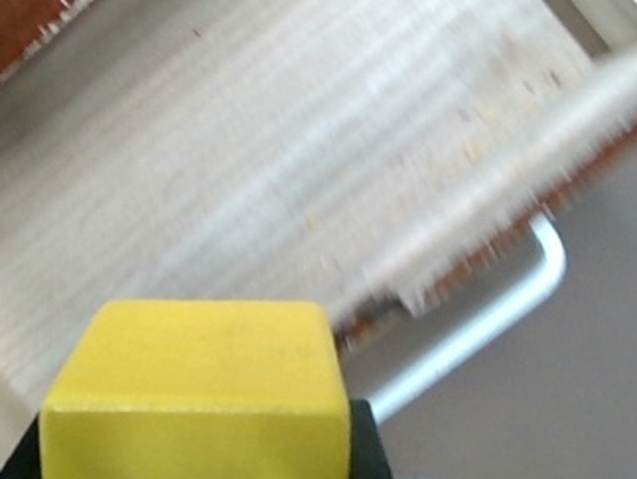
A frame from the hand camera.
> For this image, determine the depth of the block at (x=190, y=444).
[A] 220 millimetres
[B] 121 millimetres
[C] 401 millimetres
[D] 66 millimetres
B
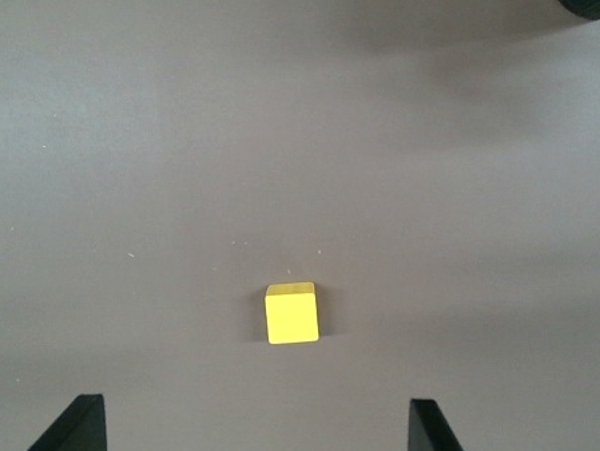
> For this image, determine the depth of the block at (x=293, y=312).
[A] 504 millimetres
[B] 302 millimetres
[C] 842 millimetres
A
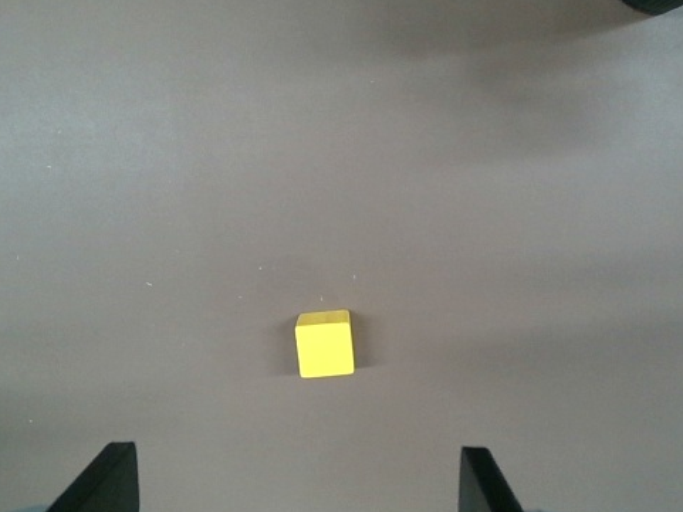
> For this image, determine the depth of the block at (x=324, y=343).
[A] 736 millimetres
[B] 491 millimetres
B
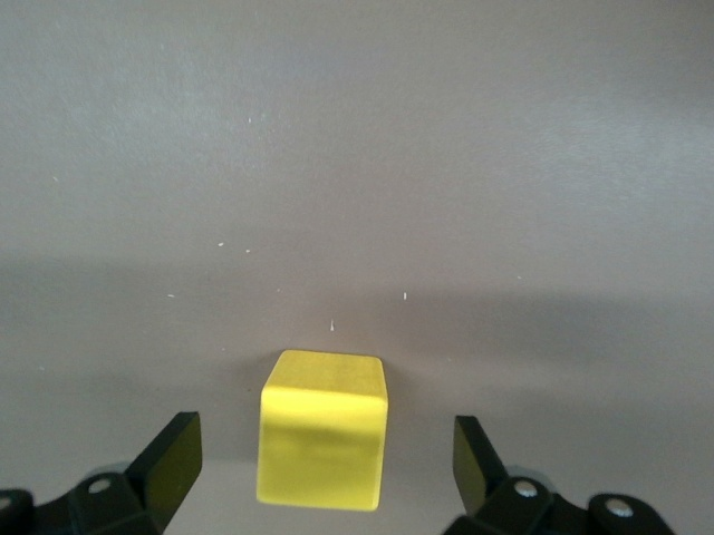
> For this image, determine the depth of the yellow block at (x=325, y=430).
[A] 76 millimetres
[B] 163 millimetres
B
